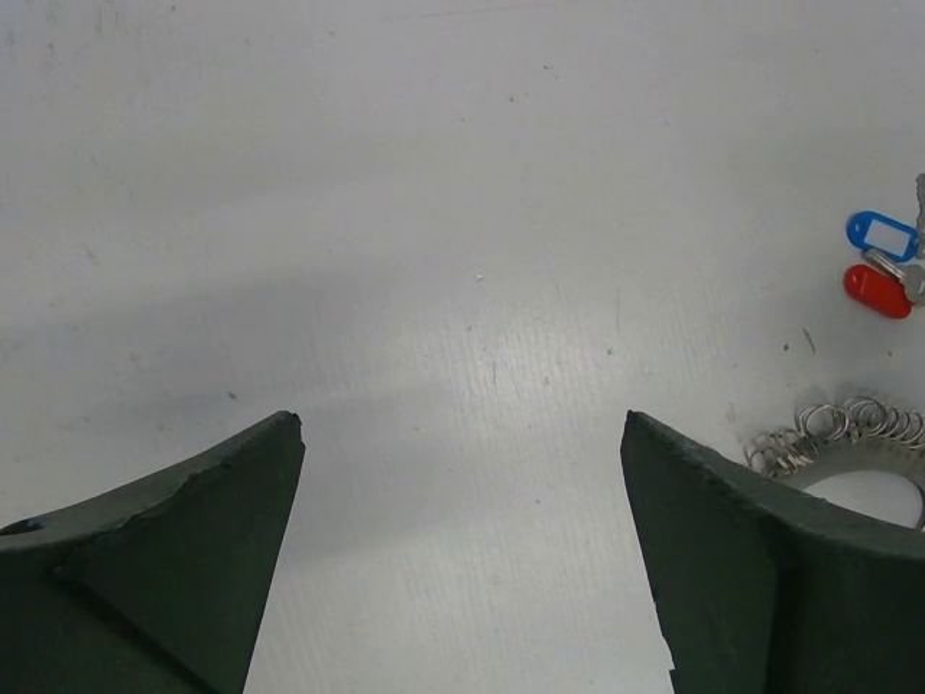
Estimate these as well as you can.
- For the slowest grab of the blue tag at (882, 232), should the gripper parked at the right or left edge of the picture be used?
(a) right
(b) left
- (b)
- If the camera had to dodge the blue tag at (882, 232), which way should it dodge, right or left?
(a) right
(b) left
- (b)
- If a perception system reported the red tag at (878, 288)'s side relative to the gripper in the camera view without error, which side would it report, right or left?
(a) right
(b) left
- (a)
